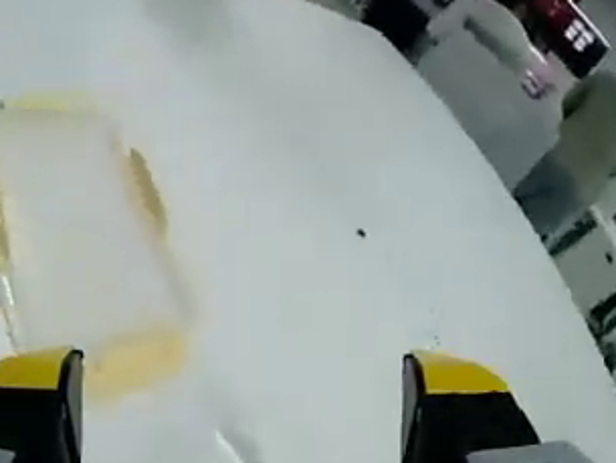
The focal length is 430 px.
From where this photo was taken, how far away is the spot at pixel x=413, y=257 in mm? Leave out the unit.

454

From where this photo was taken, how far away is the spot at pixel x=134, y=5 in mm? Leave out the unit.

404

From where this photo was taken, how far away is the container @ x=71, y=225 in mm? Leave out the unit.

228

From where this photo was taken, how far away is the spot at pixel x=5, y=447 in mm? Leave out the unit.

59

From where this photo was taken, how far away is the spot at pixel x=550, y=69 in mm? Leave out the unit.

2690

